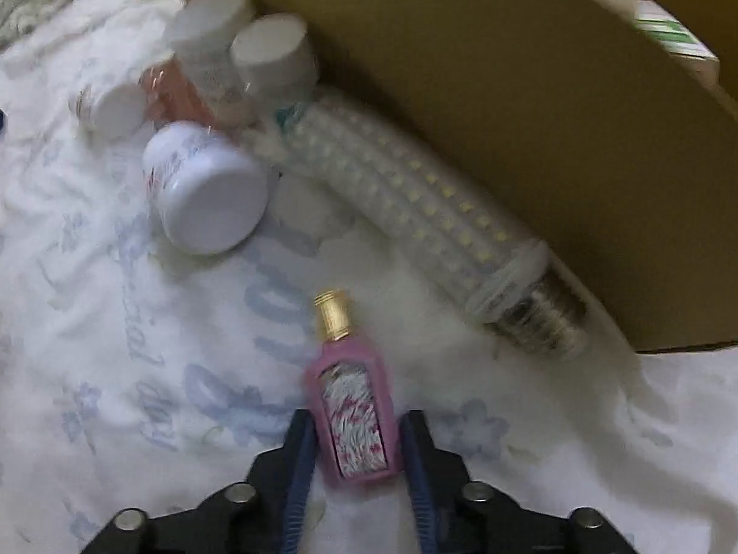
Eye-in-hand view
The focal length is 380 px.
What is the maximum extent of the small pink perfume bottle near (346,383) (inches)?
2.4 inches.
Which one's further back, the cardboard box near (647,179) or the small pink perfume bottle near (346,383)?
The small pink perfume bottle.
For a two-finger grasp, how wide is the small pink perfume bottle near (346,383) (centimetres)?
2.5 centimetres.
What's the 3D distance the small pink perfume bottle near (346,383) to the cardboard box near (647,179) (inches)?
3.7 inches.
